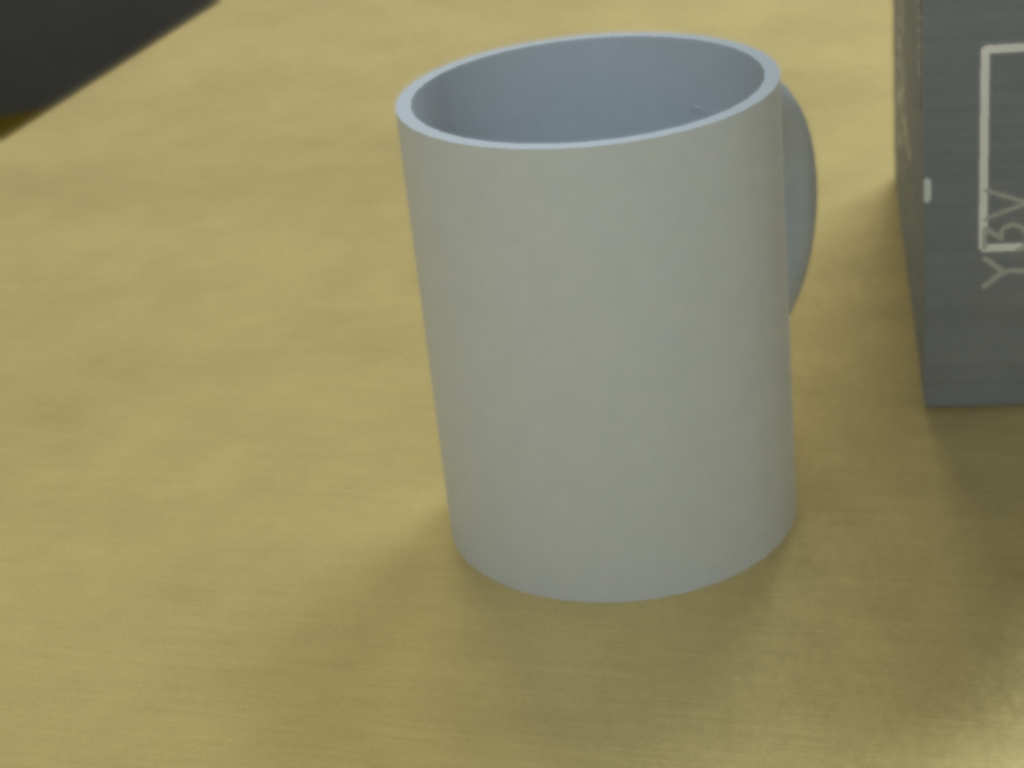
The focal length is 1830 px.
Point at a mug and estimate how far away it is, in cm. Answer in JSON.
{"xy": [611, 306], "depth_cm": 34.4}
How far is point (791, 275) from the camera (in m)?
0.428
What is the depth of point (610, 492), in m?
0.361
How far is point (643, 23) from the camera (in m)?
0.773
